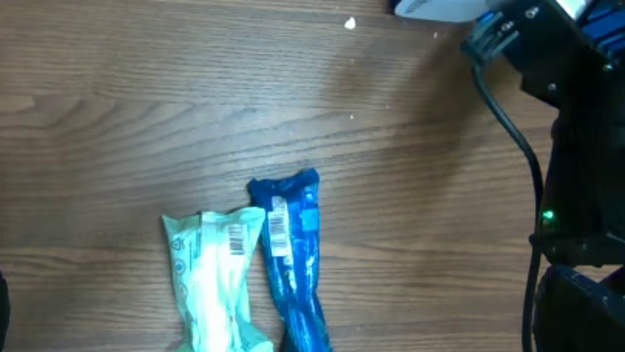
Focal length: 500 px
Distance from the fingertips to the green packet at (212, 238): 31 cm.
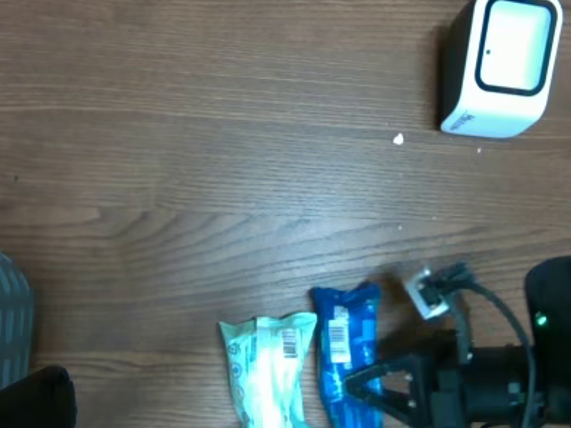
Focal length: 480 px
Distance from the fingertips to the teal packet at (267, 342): 32 cm.
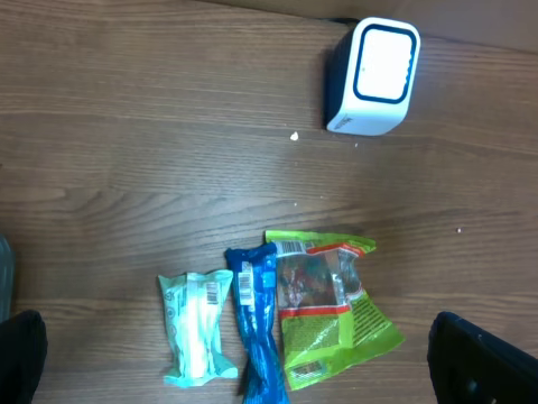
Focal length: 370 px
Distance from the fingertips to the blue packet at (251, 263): 33 cm.
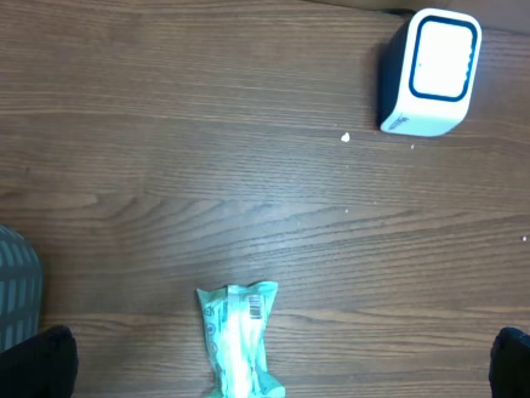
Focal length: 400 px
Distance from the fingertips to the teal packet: 32 cm.
